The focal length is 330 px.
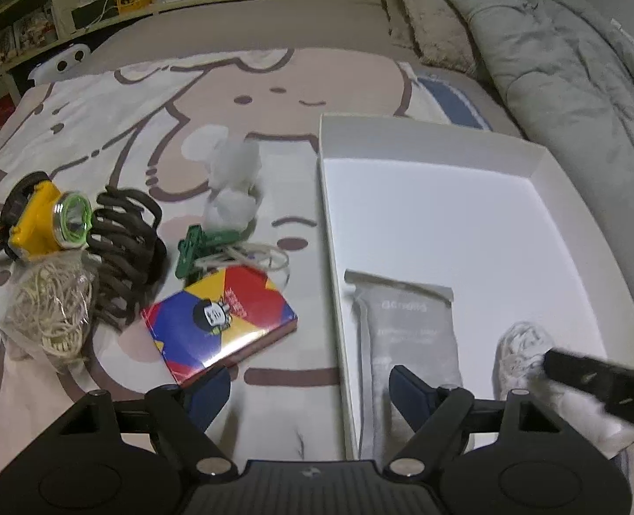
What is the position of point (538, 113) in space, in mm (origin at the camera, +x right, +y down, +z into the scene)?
(351, -242, 398)

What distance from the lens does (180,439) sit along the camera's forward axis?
0.214 feet

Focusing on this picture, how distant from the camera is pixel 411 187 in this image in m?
0.299

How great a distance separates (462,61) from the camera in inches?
22.07

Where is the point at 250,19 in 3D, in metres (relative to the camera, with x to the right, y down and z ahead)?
(-0.151, -0.576, 0.620)

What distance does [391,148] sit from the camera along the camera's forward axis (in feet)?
1.013

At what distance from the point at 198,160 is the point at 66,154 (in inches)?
7.70

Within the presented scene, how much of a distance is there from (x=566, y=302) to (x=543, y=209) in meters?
0.123

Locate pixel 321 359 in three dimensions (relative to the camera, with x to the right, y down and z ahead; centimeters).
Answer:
(0.3, 6.6, 20.6)

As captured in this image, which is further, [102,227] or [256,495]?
[102,227]

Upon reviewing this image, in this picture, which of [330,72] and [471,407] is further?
[330,72]

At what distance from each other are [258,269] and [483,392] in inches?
7.01

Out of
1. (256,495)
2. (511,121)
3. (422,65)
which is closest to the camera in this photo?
(256,495)

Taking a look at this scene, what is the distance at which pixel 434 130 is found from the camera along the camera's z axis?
0.296 meters

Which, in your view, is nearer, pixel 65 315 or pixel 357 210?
pixel 65 315

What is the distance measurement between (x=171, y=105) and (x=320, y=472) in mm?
436

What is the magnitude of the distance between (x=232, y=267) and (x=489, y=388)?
202 millimetres

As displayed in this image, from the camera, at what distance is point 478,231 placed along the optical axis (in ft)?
0.904

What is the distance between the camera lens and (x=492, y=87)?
572 mm

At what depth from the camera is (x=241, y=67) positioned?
16.87 inches

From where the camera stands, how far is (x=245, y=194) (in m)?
0.252

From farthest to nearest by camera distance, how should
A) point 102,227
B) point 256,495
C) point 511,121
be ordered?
1. point 511,121
2. point 102,227
3. point 256,495

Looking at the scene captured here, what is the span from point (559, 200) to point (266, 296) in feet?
1.081
